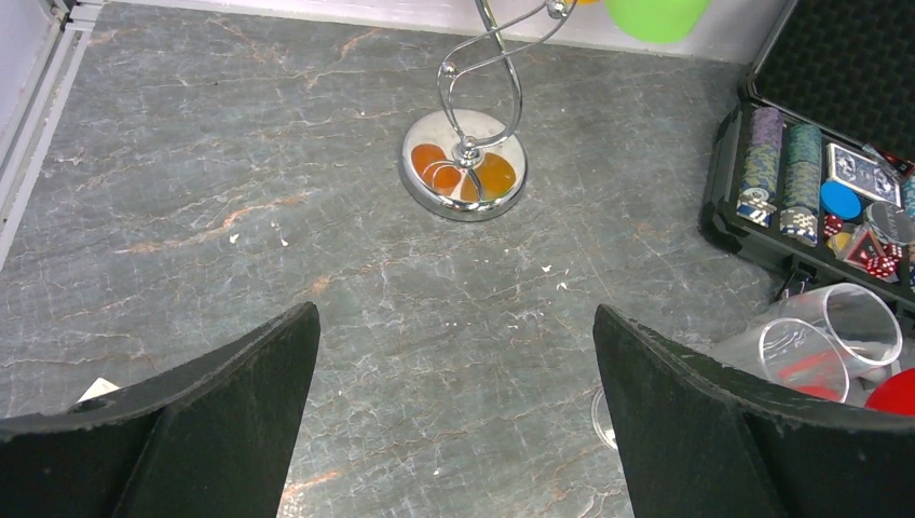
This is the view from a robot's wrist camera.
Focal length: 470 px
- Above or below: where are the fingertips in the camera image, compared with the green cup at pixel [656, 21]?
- The fingertips appear below the green cup at pixel [656, 21] in the camera image.
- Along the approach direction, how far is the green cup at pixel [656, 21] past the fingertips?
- 301 millimeters ahead.
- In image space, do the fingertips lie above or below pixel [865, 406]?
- In the image, the fingertips are above pixel [865, 406].
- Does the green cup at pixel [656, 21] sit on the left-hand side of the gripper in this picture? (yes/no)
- No
